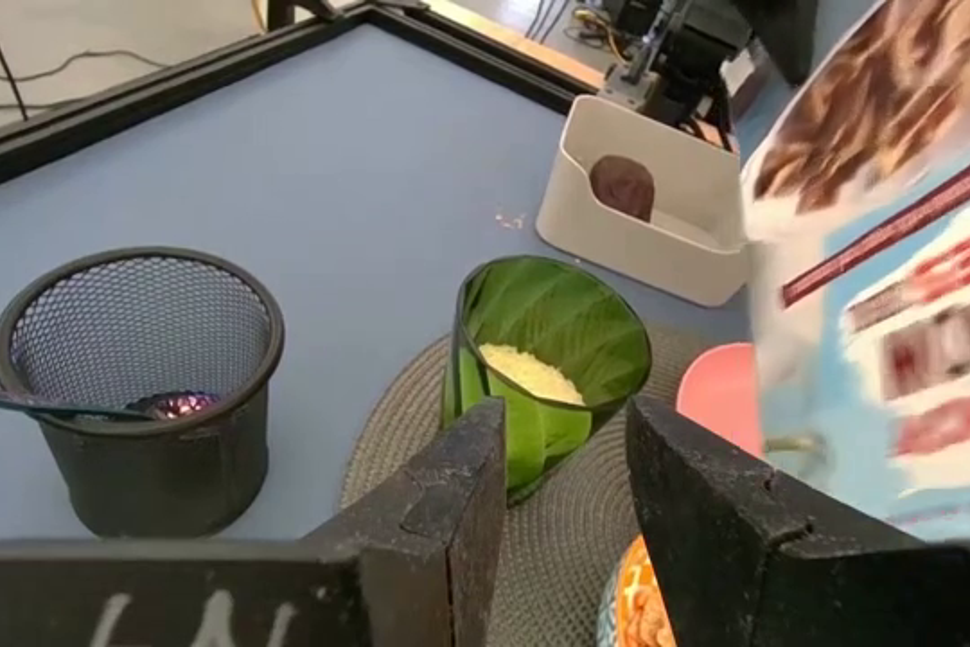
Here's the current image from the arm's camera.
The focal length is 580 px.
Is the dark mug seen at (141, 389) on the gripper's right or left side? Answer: left
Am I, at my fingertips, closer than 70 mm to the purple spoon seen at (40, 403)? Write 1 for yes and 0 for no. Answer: 0
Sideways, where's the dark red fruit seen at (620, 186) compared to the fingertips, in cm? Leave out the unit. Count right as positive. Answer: +7.6
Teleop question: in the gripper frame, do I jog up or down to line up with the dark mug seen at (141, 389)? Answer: down
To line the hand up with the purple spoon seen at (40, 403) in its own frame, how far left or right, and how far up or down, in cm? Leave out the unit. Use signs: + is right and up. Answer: -15.2, -2.4
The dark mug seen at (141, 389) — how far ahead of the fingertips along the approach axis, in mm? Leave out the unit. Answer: 134
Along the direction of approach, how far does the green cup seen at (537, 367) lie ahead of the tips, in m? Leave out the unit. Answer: 0.191
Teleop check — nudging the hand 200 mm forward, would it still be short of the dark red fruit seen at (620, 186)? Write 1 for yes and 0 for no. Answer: 1
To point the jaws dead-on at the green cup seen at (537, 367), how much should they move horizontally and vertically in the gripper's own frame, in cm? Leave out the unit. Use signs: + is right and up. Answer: +0.2, -7.1
